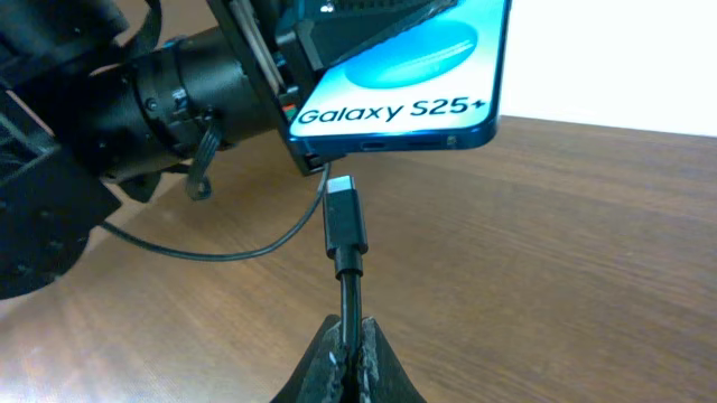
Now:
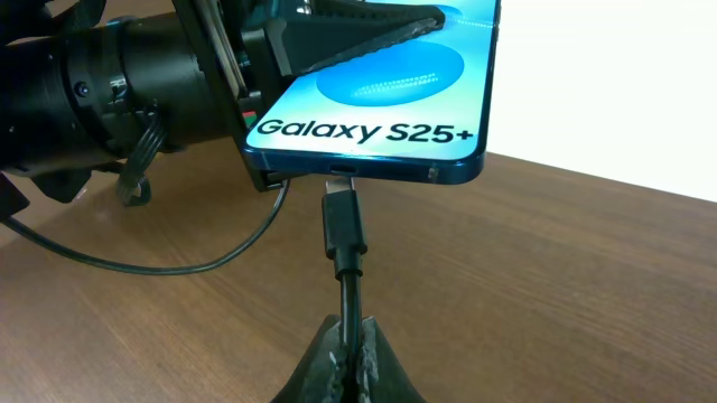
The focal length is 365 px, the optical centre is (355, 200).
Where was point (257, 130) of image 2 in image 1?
[298, 121]
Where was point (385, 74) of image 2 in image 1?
[406, 57]
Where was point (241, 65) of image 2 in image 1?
[278, 65]
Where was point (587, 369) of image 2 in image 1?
[646, 328]
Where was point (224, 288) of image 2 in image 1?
[281, 272]
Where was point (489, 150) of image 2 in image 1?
[529, 115]
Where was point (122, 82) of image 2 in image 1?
[182, 93]
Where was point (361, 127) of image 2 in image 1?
[386, 107]
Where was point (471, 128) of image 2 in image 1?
[484, 96]
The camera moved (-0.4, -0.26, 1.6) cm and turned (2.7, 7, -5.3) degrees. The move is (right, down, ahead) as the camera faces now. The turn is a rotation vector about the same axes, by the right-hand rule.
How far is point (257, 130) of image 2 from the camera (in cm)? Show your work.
Same point in image 1: (298, 121)
Lens distortion: small
Without the rotation = (298, 121) rotated by (-2.7, -7, 5.3) degrees = (259, 130)
Parallax in x = 259 - 257 = 2 px, too small to triangulate
Estimated depth ~ 12.1 cm
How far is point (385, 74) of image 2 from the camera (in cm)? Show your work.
Same point in image 1: (406, 57)
Lens distortion: small
Without the rotation = (406, 57) rotated by (-2.7, -7, 5.3) degrees = (372, 81)
Parallax in x = 372 - 385 = -13 px
Pixels from centre = 372 - 355 = 17 px
Depth = (focal length * move right - pixels from centre * move ahead) / parallax = (365 * (-0.4) - 17 * 1.6) / (-13) = (-146 - 27.2) / (-13) = -173.2 / (-13) = 13.3 cm
